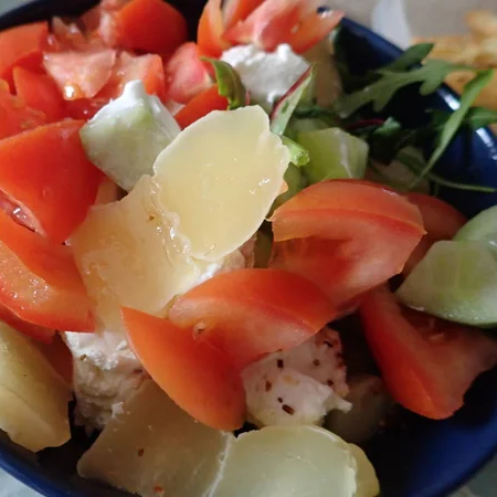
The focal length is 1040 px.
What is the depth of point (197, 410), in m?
0.249
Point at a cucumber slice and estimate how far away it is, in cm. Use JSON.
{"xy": [129, 135], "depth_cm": 26.9}
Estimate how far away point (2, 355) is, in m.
0.253
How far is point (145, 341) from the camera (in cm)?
24.6
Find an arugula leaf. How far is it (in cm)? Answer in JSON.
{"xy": [395, 84], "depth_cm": 32.2}
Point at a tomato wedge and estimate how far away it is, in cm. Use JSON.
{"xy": [253, 312], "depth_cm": 25.2}
